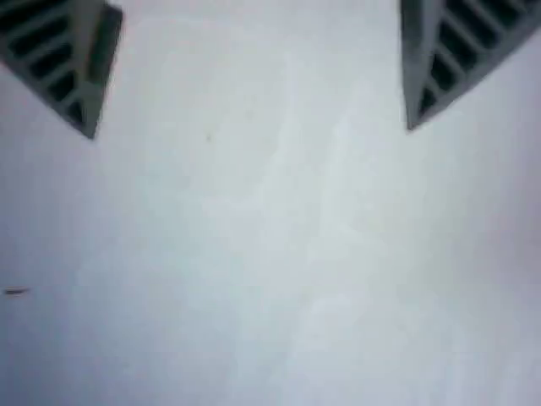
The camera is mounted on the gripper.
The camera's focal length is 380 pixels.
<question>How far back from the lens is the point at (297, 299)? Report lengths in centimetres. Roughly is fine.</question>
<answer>About 24 centimetres.</answer>
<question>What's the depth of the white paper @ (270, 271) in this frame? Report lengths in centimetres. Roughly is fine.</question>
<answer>Somewhere near 25 centimetres.</answer>
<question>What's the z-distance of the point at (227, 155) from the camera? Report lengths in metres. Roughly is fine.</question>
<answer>Somewhere near 0.25 metres.</answer>
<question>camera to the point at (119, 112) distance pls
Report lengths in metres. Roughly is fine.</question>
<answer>About 0.25 metres.</answer>
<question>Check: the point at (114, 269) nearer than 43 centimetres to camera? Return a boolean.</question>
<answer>True</answer>
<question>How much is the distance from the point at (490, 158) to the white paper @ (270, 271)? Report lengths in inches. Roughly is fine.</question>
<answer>Roughly 6 inches.</answer>
